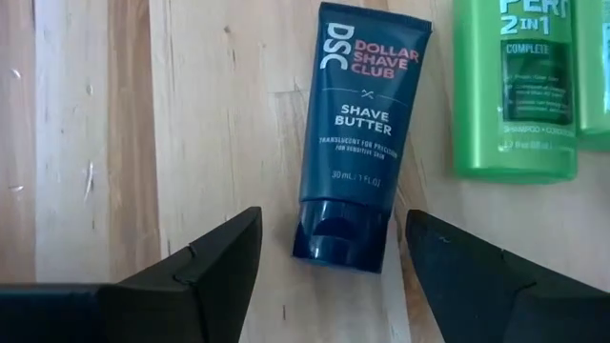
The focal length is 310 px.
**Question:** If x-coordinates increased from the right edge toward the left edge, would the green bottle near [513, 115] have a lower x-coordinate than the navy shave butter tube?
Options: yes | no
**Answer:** yes

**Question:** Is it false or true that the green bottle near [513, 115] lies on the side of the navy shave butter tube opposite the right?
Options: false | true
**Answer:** false

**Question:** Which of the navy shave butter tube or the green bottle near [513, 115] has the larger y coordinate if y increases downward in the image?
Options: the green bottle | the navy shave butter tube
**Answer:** the green bottle

